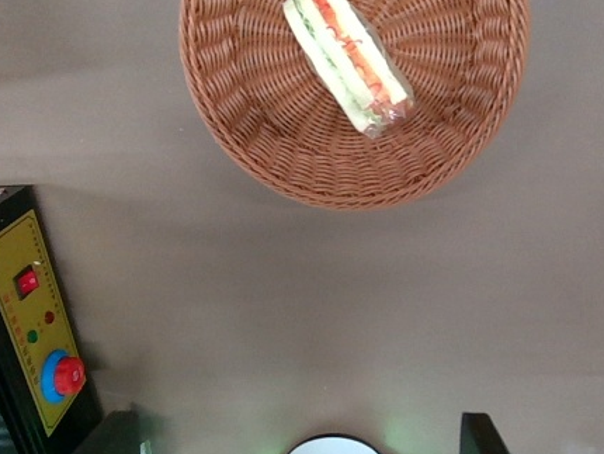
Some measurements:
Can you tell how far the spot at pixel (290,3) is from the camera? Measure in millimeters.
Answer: Roughly 471 millimeters
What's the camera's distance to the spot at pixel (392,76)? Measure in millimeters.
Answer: Roughly 412 millimeters
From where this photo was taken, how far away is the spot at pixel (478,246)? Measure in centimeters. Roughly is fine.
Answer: Roughly 58 centimeters
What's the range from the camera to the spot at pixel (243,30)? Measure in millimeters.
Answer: Roughly 506 millimeters
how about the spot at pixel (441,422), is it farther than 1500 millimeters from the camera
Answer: No
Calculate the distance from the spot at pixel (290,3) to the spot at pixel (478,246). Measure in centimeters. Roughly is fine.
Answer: Roughly 31 centimeters
